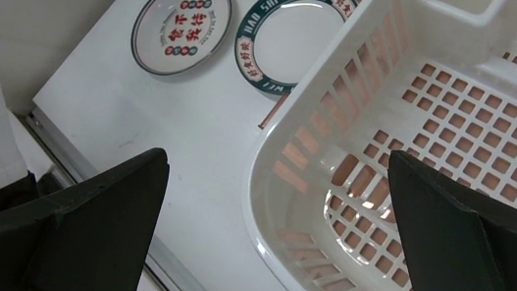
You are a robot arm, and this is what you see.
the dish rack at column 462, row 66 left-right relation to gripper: right
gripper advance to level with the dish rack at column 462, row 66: 266 mm
